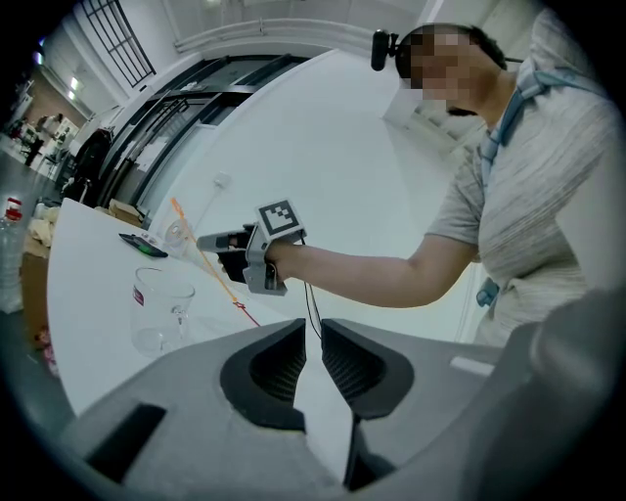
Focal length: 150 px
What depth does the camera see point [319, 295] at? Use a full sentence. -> From the lens, point [319, 295] is about 28.2 inches away.
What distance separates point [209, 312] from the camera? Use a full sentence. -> The distance from the camera to point [209, 312] comes out to 20.7 inches.
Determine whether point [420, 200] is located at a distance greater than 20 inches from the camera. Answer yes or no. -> Yes.
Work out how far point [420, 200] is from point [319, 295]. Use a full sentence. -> The distance of point [420, 200] from point [319, 295] is about 37.1 inches.
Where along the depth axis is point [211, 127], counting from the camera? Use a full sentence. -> The scene depth at point [211, 127] is 49.3 inches.
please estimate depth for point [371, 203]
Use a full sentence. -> The scene depth at point [371, 203] is 33.1 inches.
